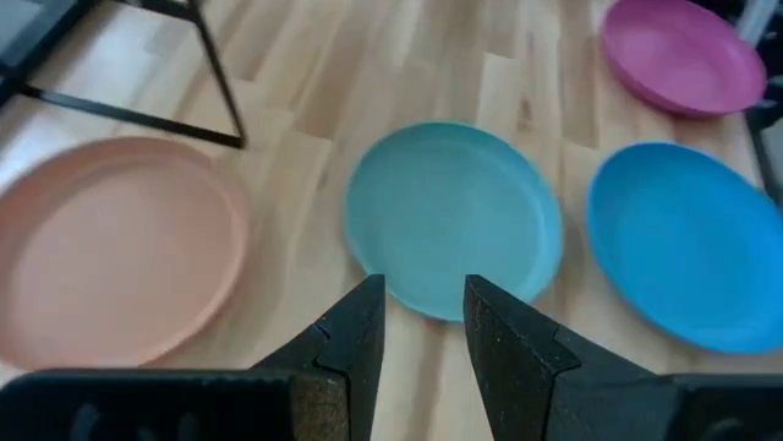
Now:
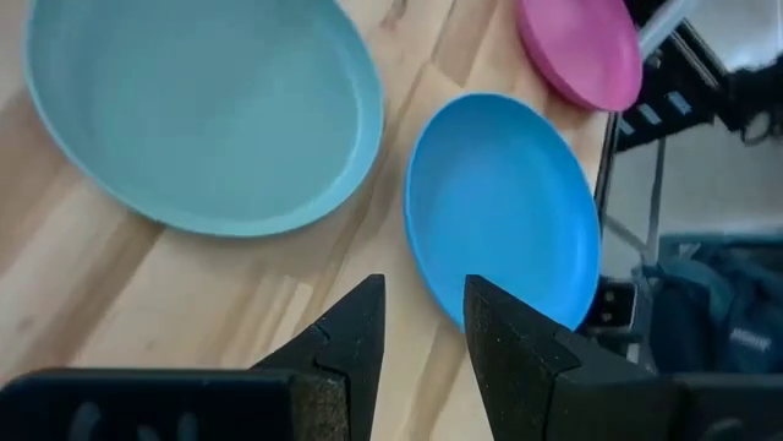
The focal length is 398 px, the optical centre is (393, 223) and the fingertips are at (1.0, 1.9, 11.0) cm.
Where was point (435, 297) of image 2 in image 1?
[658, 325]
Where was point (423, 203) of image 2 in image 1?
[611, 251]
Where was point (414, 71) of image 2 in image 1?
[556, 153]
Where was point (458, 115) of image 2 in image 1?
[613, 173]
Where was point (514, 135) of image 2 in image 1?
[662, 169]
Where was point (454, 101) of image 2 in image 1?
[604, 165]
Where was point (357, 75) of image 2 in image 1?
[521, 175]
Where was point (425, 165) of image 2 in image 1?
[603, 220]
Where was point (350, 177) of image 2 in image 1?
[549, 251]
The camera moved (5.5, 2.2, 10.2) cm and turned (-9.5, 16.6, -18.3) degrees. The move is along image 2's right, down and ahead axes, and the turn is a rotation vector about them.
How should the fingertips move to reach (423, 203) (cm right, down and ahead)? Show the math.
In image 1: (611, 251)
Lens distortion: small
Corrected for the turn = (611, 251) rotated by (9.5, -16.6, 18.3) degrees = (471, 229)
Parallax in x = 471 - 423 = 48 px
Pixels from centre = 471 - 393 = 78 px
Depth = (focal length × move right - pixels from centre × move ahead) / parallax = (398 × 5.5 - 78 × 10.2) / 48 = (2189 - 795.6) / 48 = 1393.4 / 48 = 29.0 cm
Right of the camera = (x - centre x) × depth / focal length = (423 - 393) × 29.0 / 398 = 2.2 cm
Down from the camera = (y - centre y) × depth / focal length = (203 - 223) × 29.0 / 398 = -1.5 cm
From the fingertips = (right, down, depth) - fingertips = (2.2, -1.5, 29.0) - (1.0, 1.9, 11.0) = (1.2, -3.4, 18.0) cm
Between the fingers? no
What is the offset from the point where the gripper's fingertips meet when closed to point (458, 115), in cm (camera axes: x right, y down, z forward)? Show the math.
In image 1: (613, 173)
Lens distortion: small
Corrected for the turn = (613, 173) rotated by (9.5, -16.6, 18.3) degrees = (498, 163)
Parallax in y = 163 - 115 = 48 px
Pixels from centre = 163 - 223 = -60 px
Depth = (focal length × move down - pixels from centre × move ahead) / parallax = (398 × 2.2 - (-60) × 10.2) / 48 = (875.6 - (-612)) / 48 = 1487.6 / 48 = 31.0 cm
Right of the camera = (x - centre x) × depth / focal length = (458 - 393) × 31.0 / 398 = 5.1 cm
Down from the camera = (y - centre y) × depth / focal length = (115 - 223) × 31.0 / 398 = -8.4 cm
From the fingertips = (right, down, depth) - fingertips = (5.1, -8.4, 31.0) - (1.0, 1.9, 11.0) = (4.1, -10.3, 20.0) cm
Between the fingers? no
